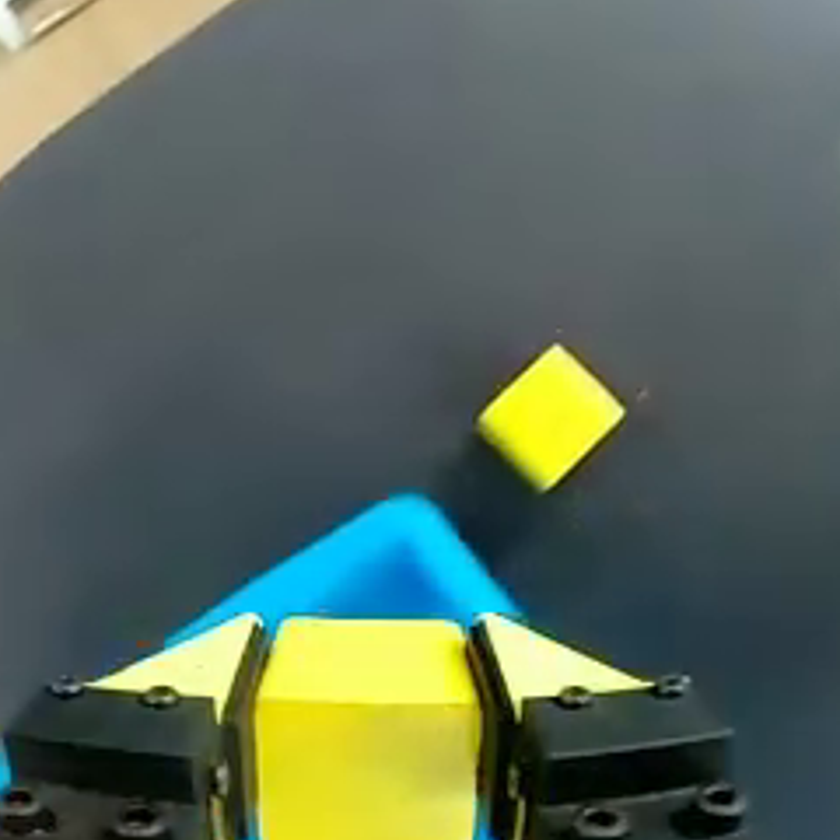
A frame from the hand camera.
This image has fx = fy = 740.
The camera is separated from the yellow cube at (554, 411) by 8 inches.
